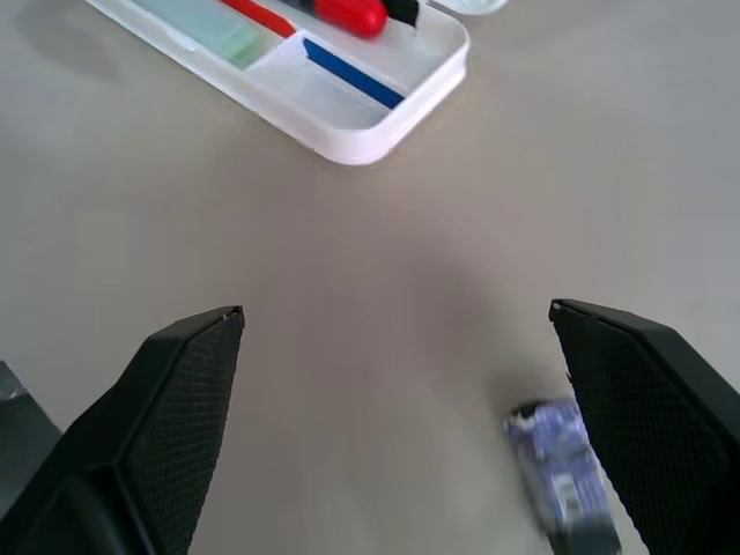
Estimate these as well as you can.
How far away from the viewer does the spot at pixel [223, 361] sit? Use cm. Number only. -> 8.9
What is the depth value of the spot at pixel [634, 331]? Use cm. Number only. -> 7.3
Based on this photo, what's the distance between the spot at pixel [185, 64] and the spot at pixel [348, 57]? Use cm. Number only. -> 7.5
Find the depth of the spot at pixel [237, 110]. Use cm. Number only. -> 20.0
